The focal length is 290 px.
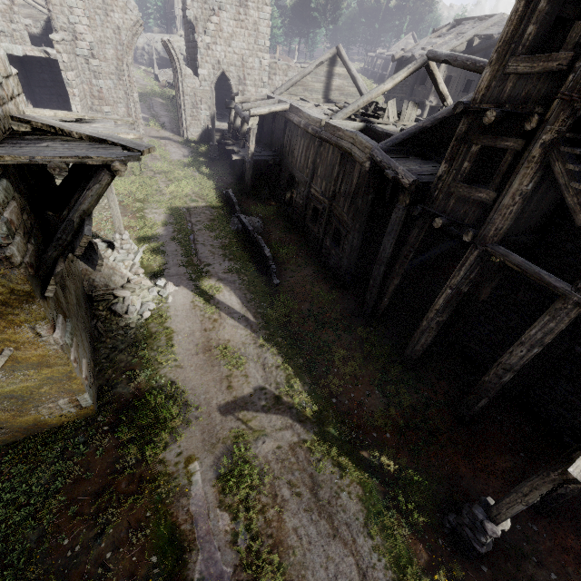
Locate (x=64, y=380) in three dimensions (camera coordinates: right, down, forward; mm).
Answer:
(-5324, 2132, 6855)

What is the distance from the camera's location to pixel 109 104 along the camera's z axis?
74.2ft

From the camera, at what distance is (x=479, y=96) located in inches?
296

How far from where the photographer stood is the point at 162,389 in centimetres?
866

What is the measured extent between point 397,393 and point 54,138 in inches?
449

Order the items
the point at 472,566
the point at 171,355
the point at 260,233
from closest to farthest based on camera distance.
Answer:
the point at 472,566, the point at 171,355, the point at 260,233

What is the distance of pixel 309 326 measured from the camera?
1152cm

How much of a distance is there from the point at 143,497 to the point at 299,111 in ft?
58.8

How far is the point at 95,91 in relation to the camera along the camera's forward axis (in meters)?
21.7

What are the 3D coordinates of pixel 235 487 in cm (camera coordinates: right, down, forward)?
(-130, 464, 685)

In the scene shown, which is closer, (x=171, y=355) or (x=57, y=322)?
(x=57, y=322)

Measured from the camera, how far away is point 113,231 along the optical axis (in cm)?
1455

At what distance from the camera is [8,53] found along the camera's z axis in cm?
1556

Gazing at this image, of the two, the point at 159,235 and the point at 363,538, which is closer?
the point at 363,538

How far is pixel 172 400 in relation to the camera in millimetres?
8406

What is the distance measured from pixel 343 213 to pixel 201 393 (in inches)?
363

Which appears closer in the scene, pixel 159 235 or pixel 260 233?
pixel 159 235

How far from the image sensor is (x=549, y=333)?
6637mm

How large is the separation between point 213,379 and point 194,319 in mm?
2655

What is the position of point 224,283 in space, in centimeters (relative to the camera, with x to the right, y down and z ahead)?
(-284, -29, 1253)

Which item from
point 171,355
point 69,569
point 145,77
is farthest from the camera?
point 145,77

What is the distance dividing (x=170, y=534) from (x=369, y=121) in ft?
57.4

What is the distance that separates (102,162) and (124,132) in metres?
2.64
